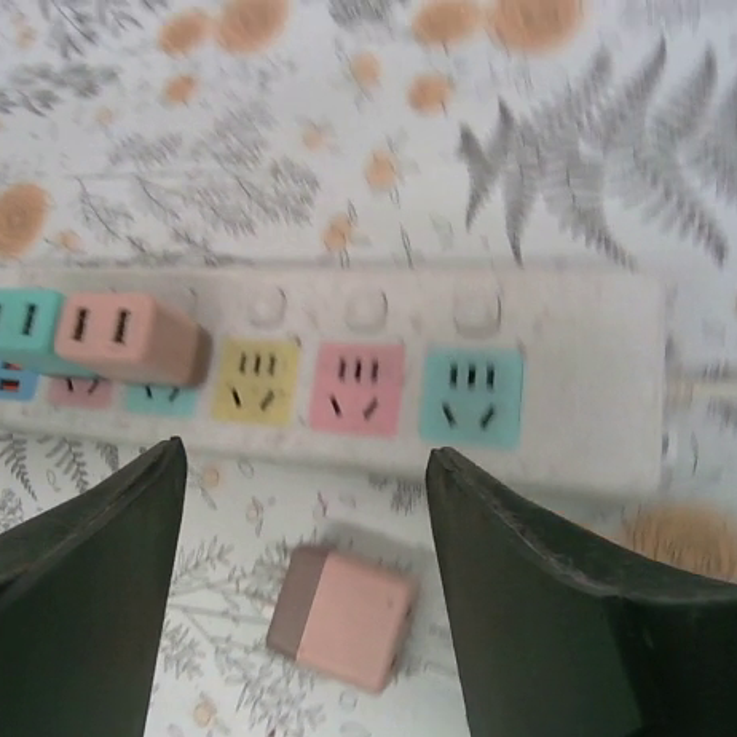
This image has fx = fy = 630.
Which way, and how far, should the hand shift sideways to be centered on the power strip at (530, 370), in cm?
7.6 centimeters right

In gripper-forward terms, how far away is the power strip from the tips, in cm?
6.0 centimeters

